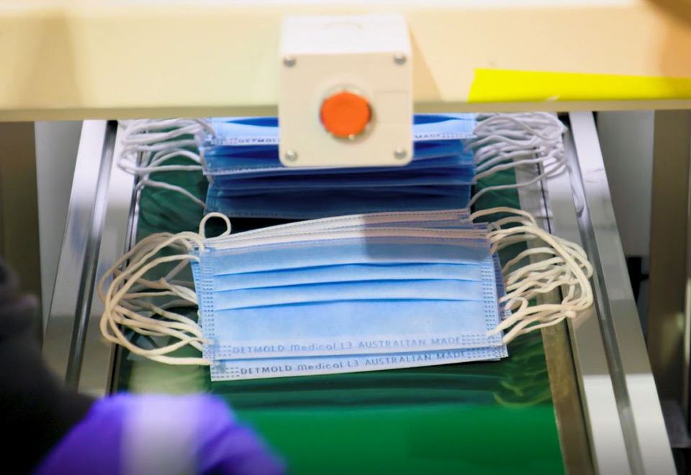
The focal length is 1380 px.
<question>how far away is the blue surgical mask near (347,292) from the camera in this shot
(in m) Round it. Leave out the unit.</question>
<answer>0.81</answer>
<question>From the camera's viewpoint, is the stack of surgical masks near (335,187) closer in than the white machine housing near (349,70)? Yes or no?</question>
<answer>No.</answer>
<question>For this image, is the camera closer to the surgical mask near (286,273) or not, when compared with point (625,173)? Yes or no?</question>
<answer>Yes.</answer>
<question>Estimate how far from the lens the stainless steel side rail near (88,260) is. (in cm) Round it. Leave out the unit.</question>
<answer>86</answer>
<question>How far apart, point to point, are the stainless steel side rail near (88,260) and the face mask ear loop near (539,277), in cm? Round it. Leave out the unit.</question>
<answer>28</answer>
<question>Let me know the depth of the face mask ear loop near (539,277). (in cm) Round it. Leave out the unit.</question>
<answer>83</answer>
